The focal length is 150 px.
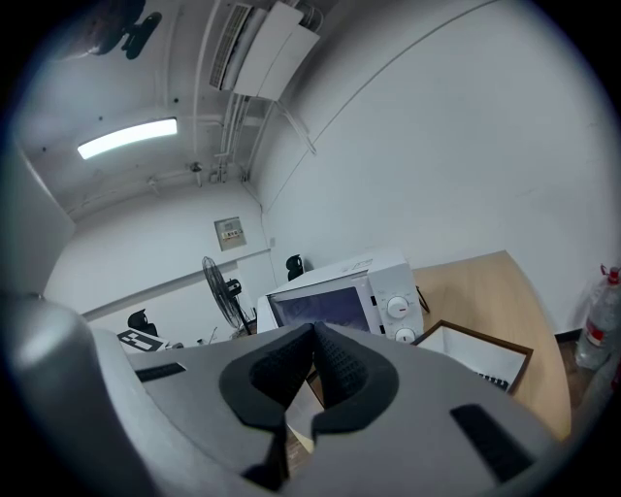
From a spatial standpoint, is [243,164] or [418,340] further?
[243,164]

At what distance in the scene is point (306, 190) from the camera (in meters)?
1.716

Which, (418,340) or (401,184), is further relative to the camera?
(401,184)

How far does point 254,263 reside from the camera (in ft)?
8.880

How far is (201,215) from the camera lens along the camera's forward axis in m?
2.311

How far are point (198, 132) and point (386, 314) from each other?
2.976 m

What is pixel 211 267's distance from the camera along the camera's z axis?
1.184 meters

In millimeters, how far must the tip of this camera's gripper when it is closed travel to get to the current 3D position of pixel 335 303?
609

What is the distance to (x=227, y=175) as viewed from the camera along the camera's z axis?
2.547 metres

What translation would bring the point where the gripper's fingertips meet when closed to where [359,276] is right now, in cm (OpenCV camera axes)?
(11.7, 1.1, 22.6)

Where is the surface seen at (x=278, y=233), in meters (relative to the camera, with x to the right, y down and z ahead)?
(-0.589, -0.272, 2.544)

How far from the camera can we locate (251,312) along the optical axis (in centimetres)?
250.7

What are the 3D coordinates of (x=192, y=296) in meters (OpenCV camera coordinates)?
(-2.054, 0.818, 2.053)

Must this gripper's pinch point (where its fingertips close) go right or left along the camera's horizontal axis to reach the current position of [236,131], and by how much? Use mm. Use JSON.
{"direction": "left", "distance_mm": 1150}

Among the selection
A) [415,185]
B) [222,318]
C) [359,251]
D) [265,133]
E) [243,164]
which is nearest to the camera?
[415,185]

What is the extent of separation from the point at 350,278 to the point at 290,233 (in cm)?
197.9

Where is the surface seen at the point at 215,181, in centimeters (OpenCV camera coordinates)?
(-193.4, -136.1, 249.2)

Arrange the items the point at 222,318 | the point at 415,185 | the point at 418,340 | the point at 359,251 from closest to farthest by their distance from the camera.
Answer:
the point at 418,340 → the point at 415,185 → the point at 359,251 → the point at 222,318

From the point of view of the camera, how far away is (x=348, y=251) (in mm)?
1457

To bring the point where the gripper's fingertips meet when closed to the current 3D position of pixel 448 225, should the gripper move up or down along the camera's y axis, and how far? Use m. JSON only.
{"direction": "up", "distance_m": 0.200}

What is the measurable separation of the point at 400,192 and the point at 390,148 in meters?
0.337

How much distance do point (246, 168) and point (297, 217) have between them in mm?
1730

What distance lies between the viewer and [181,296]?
1.952 meters

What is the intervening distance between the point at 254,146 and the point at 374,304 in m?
2.840

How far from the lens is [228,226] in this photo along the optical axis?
8.391ft

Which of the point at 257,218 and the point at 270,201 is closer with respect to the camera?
the point at 270,201

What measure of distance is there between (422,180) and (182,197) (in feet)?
11.404
